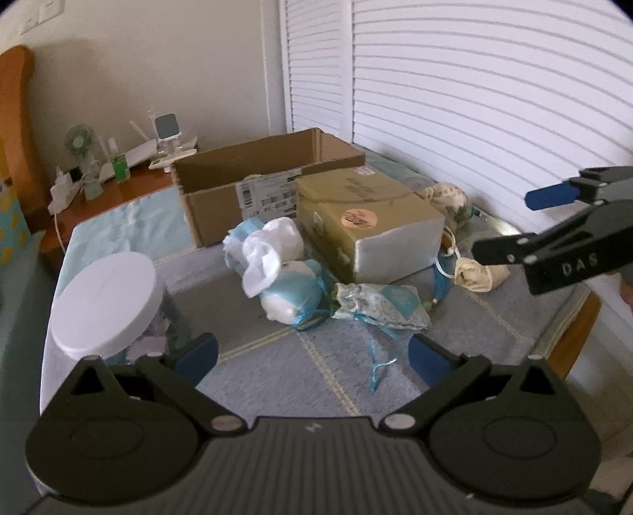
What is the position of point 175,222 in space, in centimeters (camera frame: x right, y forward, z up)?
(-18.8, 36.6, 6.0)

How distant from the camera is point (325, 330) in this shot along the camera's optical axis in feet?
0.75

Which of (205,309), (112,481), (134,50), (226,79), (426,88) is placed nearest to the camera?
(112,481)

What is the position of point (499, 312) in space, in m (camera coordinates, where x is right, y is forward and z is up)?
(0.168, 0.226, -0.042)

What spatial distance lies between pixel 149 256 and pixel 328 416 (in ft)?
0.89

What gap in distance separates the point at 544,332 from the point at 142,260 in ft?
1.12

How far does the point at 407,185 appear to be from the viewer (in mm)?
403

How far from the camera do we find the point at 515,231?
303mm

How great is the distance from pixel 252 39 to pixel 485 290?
1.02 metres

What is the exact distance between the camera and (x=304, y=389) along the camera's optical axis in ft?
0.62

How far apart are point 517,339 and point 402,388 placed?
0.12 metres

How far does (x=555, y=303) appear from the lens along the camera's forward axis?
0.22m

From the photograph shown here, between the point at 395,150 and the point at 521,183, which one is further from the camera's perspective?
the point at 395,150

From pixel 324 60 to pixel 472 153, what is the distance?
505 mm

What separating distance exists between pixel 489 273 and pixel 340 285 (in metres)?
0.14

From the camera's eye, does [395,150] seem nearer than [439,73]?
No

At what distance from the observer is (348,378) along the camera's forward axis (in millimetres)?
195

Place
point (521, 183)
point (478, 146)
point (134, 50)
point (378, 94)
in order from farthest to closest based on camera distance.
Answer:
point (134, 50)
point (378, 94)
point (478, 146)
point (521, 183)

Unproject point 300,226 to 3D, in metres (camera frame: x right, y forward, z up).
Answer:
(-0.015, 0.337, 0.047)

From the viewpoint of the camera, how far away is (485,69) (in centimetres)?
27.5

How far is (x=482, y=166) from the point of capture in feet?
1.16

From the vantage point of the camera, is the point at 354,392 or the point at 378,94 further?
the point at 378,94

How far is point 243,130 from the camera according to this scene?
961 millimetres
